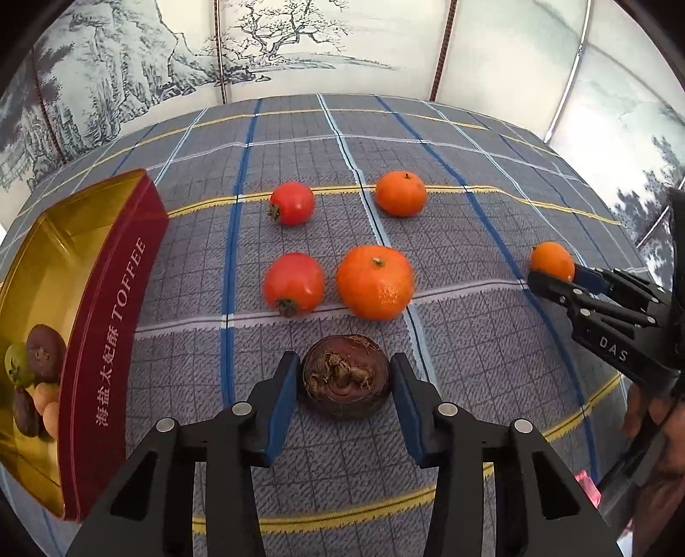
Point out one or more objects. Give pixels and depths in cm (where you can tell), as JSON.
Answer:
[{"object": "toffee tin", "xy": [108, 326]}, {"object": "dark brown fruit", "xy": [345, 382], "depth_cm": 10.0}]

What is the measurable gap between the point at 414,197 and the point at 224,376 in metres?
0.167

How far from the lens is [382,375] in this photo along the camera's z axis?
0.339 feet

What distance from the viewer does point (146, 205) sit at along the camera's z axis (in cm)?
14.3

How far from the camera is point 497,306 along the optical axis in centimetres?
15.6

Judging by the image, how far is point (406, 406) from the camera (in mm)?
84

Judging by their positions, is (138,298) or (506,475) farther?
(138,298)

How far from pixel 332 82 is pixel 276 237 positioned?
0.503 meters

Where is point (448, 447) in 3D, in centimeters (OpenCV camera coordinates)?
(3.0, 4.4, 6.0)

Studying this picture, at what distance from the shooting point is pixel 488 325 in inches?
5.84

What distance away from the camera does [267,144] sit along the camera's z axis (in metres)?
0.251

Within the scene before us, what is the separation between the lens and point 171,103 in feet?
1.252

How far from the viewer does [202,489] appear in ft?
0.282

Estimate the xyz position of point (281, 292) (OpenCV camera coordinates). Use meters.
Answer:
(-0.029, 0.001, 0.123)

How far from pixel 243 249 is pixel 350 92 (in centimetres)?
52.6

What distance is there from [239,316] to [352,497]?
112 millimetres

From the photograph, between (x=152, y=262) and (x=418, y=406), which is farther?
(x=152, y=262)

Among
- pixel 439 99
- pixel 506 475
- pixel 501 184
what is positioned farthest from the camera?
pixel 439 99
